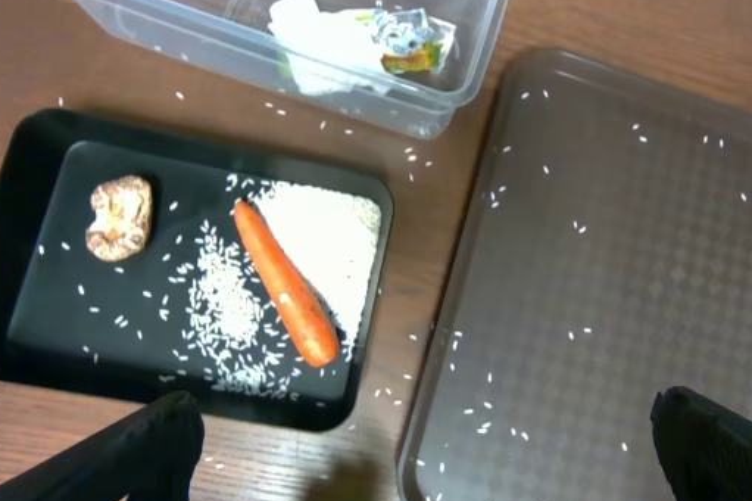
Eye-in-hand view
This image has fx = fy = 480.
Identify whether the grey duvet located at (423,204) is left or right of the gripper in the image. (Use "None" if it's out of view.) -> None
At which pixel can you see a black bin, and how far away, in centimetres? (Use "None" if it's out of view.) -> (15,245), 34 cm
